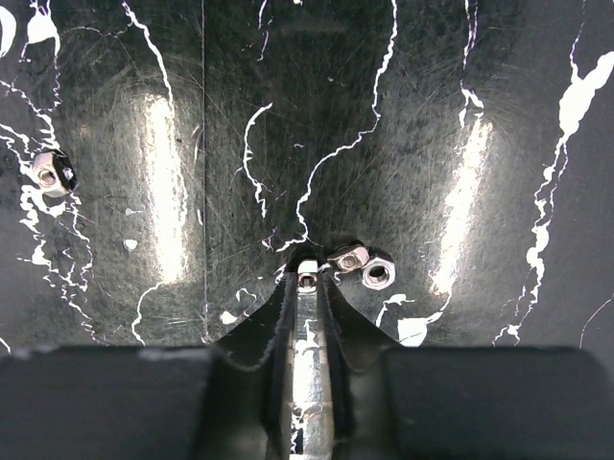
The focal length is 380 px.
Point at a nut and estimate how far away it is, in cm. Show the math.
Pixel: (378, 272)
Edges: (362, 273), (394, 273)
Apparent size = 394 - 362 = 32 px
True size ≈ 1.3 cm
Depth = focal length × true size / apparent size = 380 × 1.3 / 32 = 15.4 cm
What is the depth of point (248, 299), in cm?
15.5
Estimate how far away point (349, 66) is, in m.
0.120
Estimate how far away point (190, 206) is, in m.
0.138
